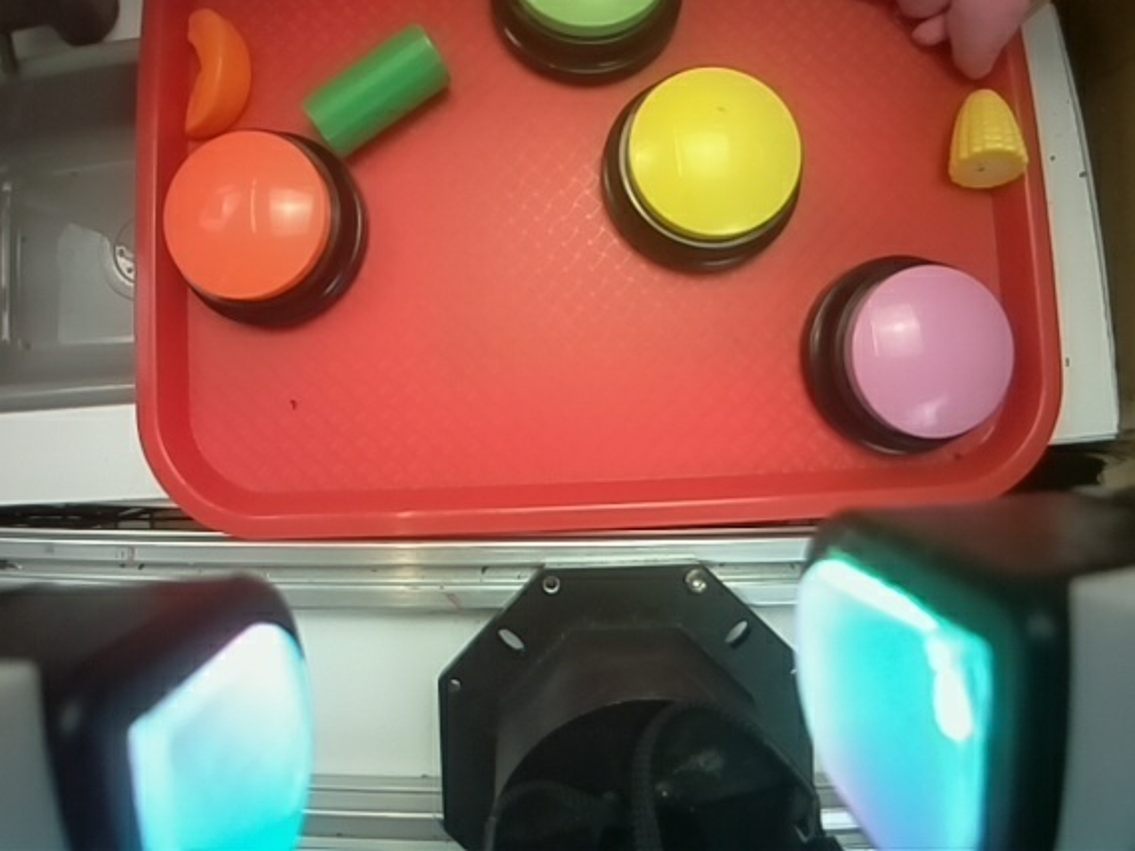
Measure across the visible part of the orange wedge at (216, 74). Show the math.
Real span ≈ 2.7 cm
Edges: (196, 74), (251, 76)
Span in the image = sqrt((251 - 196)^2 + (76 - 74)^2) = 55 px
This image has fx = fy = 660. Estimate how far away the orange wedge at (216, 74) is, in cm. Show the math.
Depth = focal length * real span / span in the image = 660 * 2.7 / 55 = 32.4 cm
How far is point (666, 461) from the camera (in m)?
0.326
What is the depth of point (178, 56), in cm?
32.6
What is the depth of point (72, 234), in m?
0.335
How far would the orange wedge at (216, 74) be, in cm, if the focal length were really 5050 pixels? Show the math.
Depth = focal length * real span / span in the image = 5050 * 2.7 / 55 = 247.9 cm
